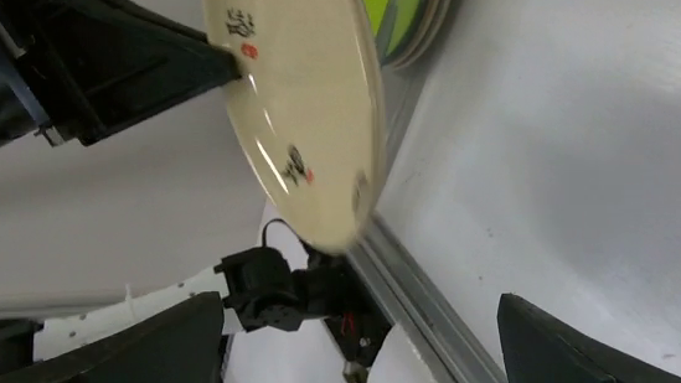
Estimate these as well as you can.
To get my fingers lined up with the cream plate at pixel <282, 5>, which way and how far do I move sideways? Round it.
0.03 meters left to line up with the cream plate at pixel <282, 5>.
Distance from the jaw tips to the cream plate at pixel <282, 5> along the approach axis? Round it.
About 0.12 meters, forward only.
